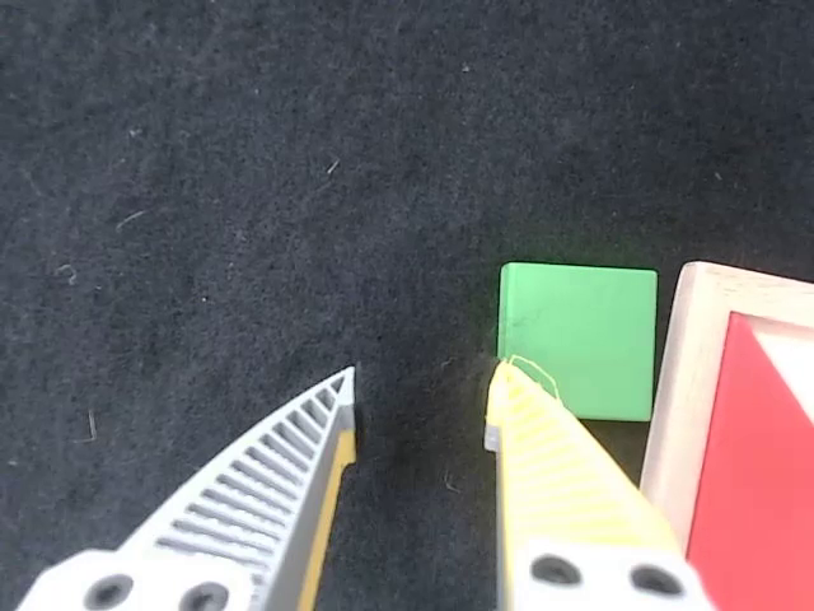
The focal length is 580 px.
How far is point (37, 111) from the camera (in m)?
0.138
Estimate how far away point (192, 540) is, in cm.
8.3
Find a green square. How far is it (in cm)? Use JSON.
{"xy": [579, 337], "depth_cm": 13.2}
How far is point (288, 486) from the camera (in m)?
0.095
